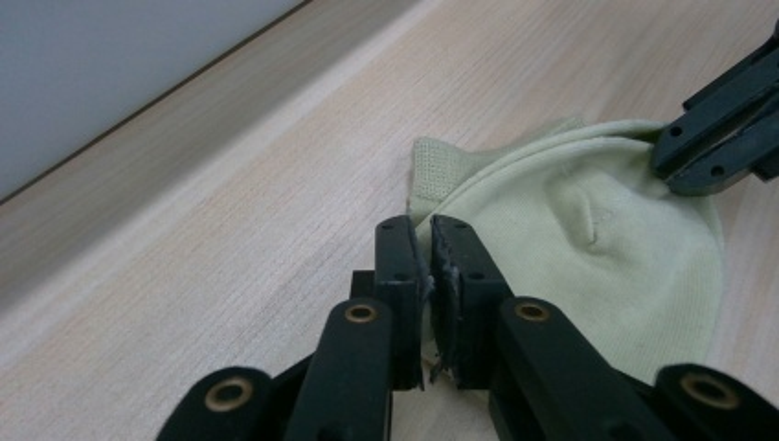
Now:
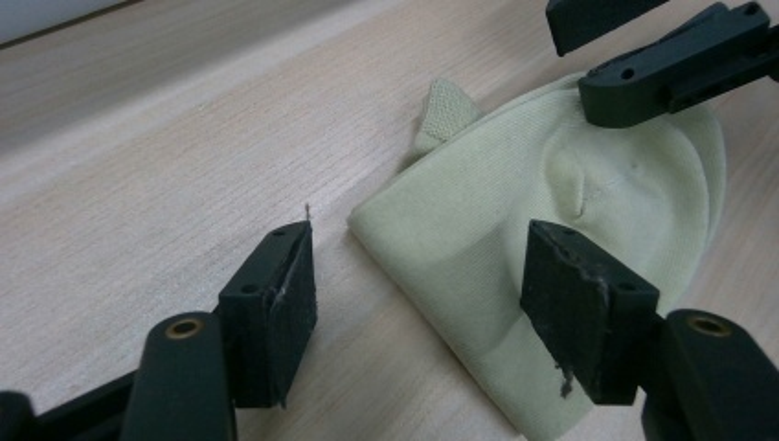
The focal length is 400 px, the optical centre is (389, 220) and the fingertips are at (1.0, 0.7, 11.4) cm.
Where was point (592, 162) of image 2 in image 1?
[596, 184]
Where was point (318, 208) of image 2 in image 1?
[328, 281]
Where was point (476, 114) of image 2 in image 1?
[471, 167]
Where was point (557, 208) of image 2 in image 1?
[569, 238]
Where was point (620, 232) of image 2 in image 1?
[639, 250]
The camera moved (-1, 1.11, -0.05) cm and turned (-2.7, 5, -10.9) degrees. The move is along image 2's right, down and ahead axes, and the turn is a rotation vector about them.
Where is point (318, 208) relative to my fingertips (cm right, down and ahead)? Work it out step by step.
Match in image 1: (328, 281)
Lens distortion: small
Corrected for the turn = (328, 281) rotated by (2.7, -5, 10.9) degrees = (283, 247)
Shift in y = 247 - 208 = 39 px
Pixels from centre = 247 - 220 = 27 px
Depth = (focal length * move down - pixels from centre * move ahead) / shift = (400 * 1.11 - 27 * (-0.05)) / 39 = (444 - (-1.35)) / 39 = 445.35 / 39 = 11.4 cm
Right of the camera = (x - centre x) * depth / focal length = (318 - 389) * 11.4 / 400 = -2.0 cm
Down from the camera = (y - centre y) * depth / focal length = (208 - 220) * 11.4 / 400 = -0.3 cm
From the fingertips = (right, down, depth) - fingertips = (-2.0, -0.3, 11.4) - (1.0, 0.7, 11.4) = (-3.0, -1.0, 0.0) cm
If I closed now, would that point be between the fingertips? maybe
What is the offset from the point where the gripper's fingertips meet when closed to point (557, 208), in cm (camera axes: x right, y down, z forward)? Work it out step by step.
Match in image 1: (569, 238)
Lens distortion: small
Corrected for the turn = (569, 238) rotated by (2.7, -5, 10.9) degrees = (524, 248)
Shift in y = 248 - 208 = 40 px
Pixels from centre = 248 - 220 = 28 px
Depth = (focal length * move down - pixels from centre * move ahead) / shift = (400 * 1.11 - 28 * (-0.05)) / 40 = (444 - (-1.4)) / 40 = 445.4 / 40 = 11.1 cm
Right of the camera = (x - centre x) * depth / focal length = (557 - 389) * 11.1 / 400 = 4.7 cm
Down from the camera = (y - centre y) * depth / focal length = (208 - 220) * 11.1 / 400 = -0.3 cm
From the fingertips = (right, down, depth) - fingertips = (4.7, -0.3, 11.1) - (1.0, 0.7, 11.4) = (3.7, -1.0, -0.3) cm
If I closed now, would that point be between the fingertips? maybe
